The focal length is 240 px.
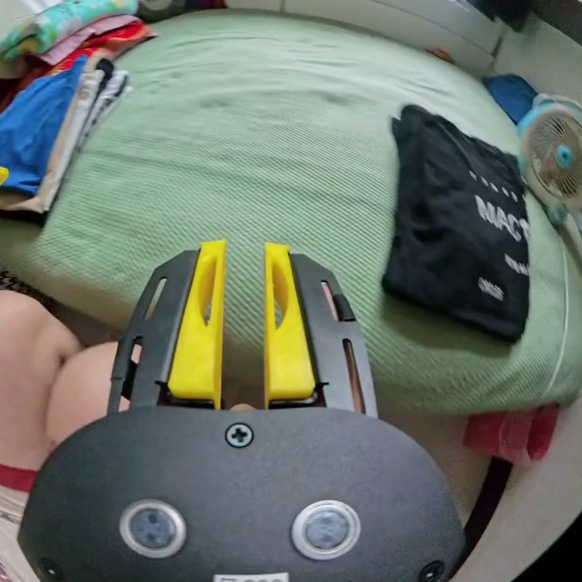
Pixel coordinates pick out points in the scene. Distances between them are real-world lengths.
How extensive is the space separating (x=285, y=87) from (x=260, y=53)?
269mm

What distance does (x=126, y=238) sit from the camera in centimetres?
27.4

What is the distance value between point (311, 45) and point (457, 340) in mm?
983

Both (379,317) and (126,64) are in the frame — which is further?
(126,64)

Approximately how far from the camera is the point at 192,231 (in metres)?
0.286

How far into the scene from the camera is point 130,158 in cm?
30.7

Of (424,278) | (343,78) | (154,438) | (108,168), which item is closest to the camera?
(154,438)

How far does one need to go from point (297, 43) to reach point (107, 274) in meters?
0.963

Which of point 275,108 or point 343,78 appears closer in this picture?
point 275,108

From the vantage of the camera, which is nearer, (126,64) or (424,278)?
(424,278)

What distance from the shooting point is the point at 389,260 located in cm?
28.9

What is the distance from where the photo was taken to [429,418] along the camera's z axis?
31.3cm

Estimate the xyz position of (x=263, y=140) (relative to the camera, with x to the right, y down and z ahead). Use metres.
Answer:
(-0.040, -0.252, 0.352)

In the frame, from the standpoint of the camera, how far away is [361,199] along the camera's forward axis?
13.12 inches

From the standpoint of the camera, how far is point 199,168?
1.044ft

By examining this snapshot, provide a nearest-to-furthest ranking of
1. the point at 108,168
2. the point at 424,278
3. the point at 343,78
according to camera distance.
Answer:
1. the point at 424,278
2. the point at 108,168
3. the point at 343,78

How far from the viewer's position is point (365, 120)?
403 mm

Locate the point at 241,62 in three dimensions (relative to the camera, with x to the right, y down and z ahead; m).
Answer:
(-0.109, -0.604, 0.445)

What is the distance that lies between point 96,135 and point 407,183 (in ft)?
1.895

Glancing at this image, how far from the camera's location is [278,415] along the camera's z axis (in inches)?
2.09

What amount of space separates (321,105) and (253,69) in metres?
0.231

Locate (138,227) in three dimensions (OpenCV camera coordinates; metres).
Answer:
(-0.209, -0.084, 0.280)

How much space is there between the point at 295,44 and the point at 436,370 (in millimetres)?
1012
